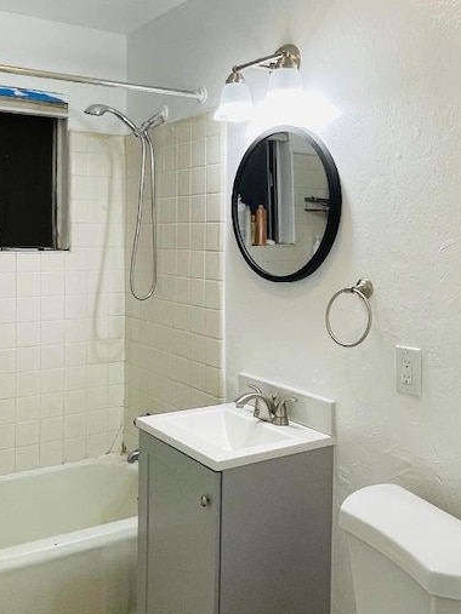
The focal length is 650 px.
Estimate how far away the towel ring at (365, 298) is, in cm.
189.5
